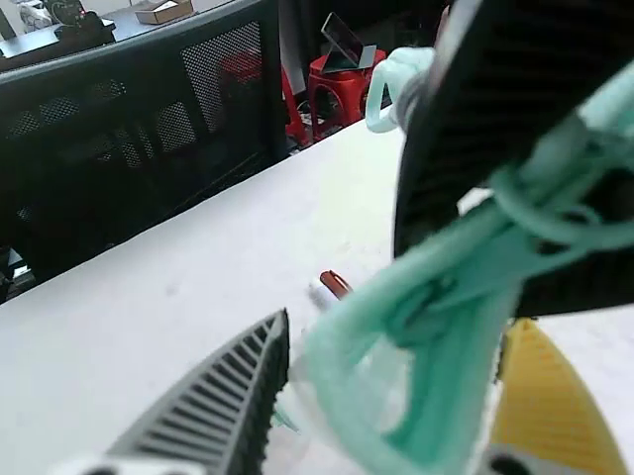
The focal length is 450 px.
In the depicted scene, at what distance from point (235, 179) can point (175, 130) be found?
0.154 m

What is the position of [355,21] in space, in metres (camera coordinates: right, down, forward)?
(0.153, -0.885, 1.828)

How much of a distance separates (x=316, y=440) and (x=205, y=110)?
0.485 m

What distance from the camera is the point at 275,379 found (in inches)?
4.26

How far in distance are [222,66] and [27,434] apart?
1.549ft

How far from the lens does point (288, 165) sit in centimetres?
59.4

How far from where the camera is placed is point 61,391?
36.6 cm

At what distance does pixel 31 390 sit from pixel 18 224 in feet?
0.965

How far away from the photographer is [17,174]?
0.523 meters

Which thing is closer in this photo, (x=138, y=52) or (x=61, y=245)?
(x=138, y=52)

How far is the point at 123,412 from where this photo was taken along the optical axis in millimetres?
339

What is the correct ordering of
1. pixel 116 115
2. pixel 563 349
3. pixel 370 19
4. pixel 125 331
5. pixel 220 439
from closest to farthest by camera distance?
pixel 220 439 < pixel 563 349 < pixel 125 331 < pixel 116 115 < pixel 370 19

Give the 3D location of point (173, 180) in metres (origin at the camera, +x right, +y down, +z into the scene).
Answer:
(-0.212, -0.085, 0.661)

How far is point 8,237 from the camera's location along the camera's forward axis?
1.940 feet

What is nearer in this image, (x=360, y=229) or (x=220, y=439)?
(x=220, y=439)

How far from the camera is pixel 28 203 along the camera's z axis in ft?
1.851

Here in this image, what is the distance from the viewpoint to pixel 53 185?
1.842 ft

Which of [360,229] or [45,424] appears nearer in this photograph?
[45,424]

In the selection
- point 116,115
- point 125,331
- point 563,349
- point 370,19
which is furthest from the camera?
point 370,19

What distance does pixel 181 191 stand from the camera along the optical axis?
0.681m

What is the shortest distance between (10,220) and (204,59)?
32.1 centimetres

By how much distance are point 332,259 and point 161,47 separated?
310mm

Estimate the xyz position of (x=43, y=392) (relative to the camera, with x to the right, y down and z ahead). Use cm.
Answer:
(-22.6, 12.7, 36.9)
